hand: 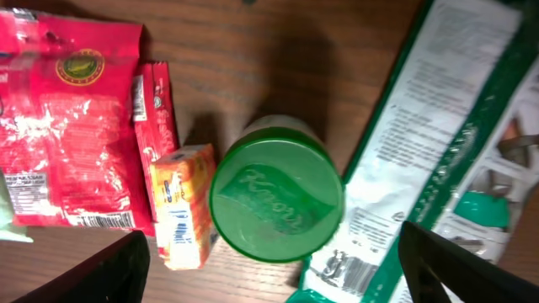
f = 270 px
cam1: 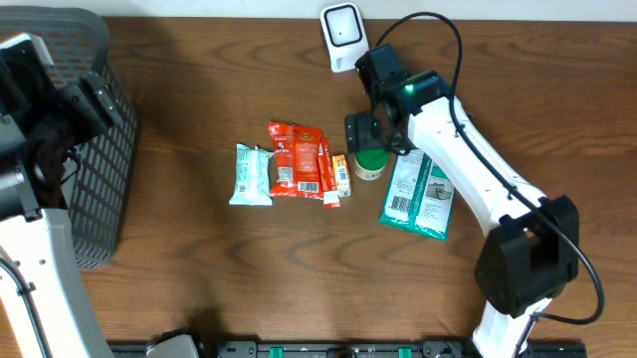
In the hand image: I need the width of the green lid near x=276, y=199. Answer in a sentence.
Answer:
That'd be about 65 mm.
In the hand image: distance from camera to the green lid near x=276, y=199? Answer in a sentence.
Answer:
It's about 129 mm away.
